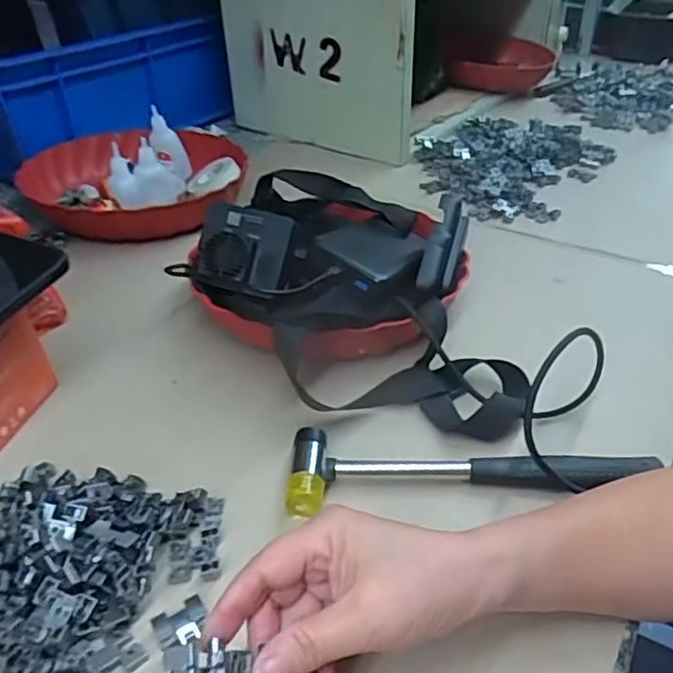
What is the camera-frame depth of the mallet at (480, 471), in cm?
42.7
